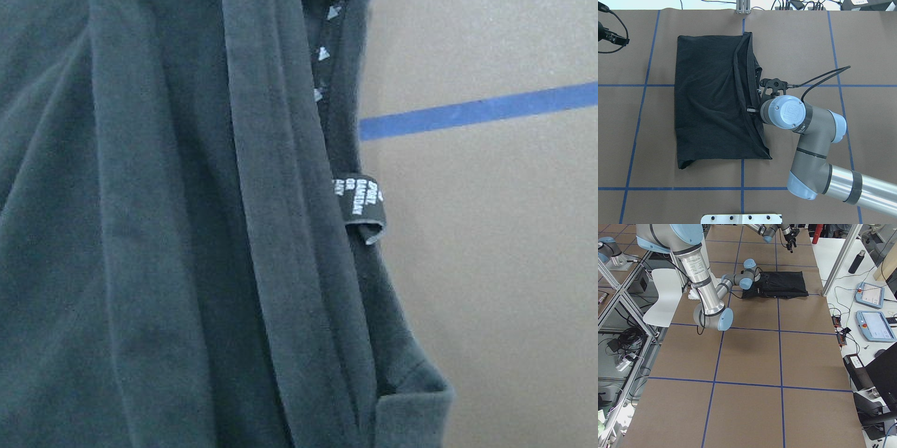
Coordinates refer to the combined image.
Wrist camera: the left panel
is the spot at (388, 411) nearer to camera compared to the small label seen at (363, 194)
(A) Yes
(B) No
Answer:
A
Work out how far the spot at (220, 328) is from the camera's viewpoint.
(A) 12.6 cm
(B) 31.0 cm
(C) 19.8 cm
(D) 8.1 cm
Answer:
C
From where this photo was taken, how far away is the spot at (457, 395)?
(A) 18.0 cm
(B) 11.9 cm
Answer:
A
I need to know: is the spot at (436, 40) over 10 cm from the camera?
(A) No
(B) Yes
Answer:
B
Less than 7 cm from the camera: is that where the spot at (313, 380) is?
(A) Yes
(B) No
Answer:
B
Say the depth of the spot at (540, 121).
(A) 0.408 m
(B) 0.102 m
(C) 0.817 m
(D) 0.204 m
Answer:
D
